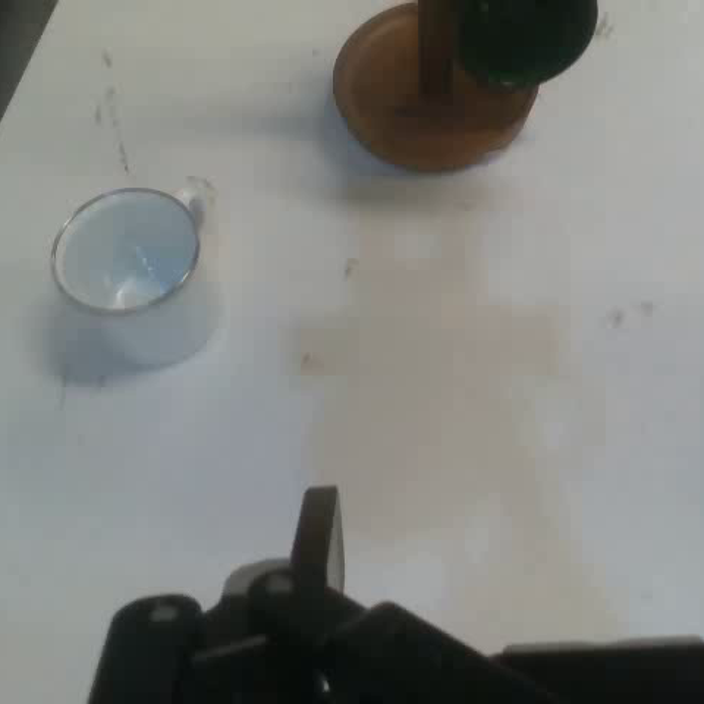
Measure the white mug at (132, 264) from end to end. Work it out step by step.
Physical span ≈ 11.1 cm
Edges: (127, 188), (139, 363)
Apparent span = √((139 − 127)² + (363 − 188)²) = 175 px
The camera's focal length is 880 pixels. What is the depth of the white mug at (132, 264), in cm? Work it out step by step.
Depth = focal length × physical span / apparent span = 880 × 11.1 / 175 = 55.8 cm
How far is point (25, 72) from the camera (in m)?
0.700
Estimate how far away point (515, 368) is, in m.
0.565
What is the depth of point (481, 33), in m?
0.569
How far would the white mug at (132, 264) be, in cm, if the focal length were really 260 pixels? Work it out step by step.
Depth = focal length × physical span / apparent span = 260 × 11.1 / 175 = 16.5 cm
